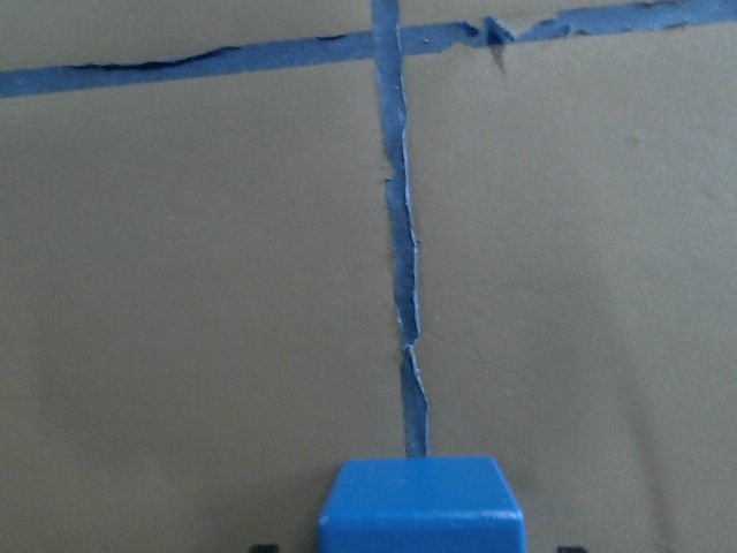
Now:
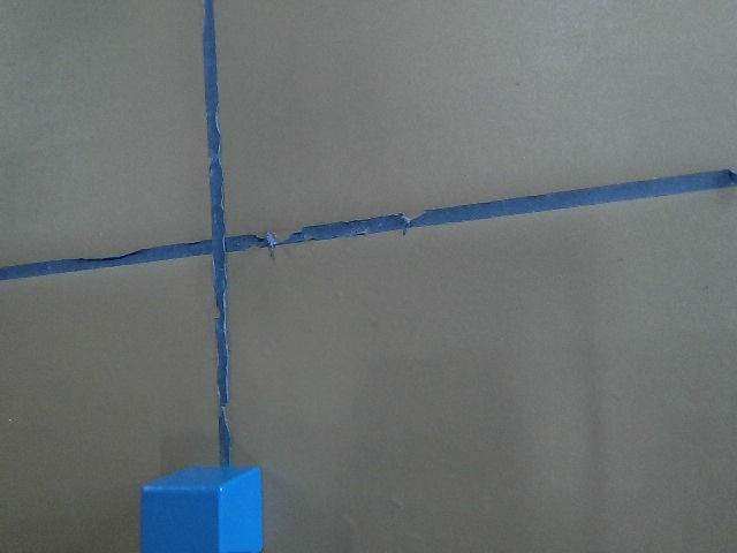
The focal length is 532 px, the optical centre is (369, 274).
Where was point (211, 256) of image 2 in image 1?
[372, 62]
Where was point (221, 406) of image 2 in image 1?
[406, 344]
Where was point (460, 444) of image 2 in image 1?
out of view
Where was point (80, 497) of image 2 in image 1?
[105, 527]
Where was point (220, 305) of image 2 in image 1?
[395, 156]
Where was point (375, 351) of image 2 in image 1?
[713, 239]
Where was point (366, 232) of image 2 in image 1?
[687, 22]
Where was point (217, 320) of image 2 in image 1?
[389, 184]
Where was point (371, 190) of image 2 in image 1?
out of view
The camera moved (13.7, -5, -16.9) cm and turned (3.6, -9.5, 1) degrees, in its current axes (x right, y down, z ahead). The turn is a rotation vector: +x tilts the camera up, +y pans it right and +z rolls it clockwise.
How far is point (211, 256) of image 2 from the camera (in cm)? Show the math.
Match in image 1: (372, 62)
Lens distortion: small
Corrected for the turn = (372, 62) rotated by (-3.6, 9.5, -1) degrees = (457, 96)
Disparity in x = 457 - 211 = 246 px
Pixels from centre = 457 - 369 = 88 px
Depth = (focal length * move right - pixels from centre * move ahead) / disparity = (532 * 13.7 - 88 * (-16.9)) / 246 = (7288.4 - (-1487.2)) / 246 = 8775.6 / 246 = 35.7 cm
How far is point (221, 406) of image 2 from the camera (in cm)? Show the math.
Match in image 1: (406, 344)
Lens distortion: small
Corrected for the turn = (406, 344) rotated by (-3.6, 9.5, -1) degrees = (499, 379)
Disparity in x = 499 - 221 = 278 px
Pixels from centre = 499 - 369 = 130 px
Depth = (focal length * move right - pixels from centre * move ahead) / disparity = (532 * 13.7 - 130 * (-16.9)) / 278 = (7288.4 - (-2197)) / 278 = 9485.4 / 278 = 34.1 cm
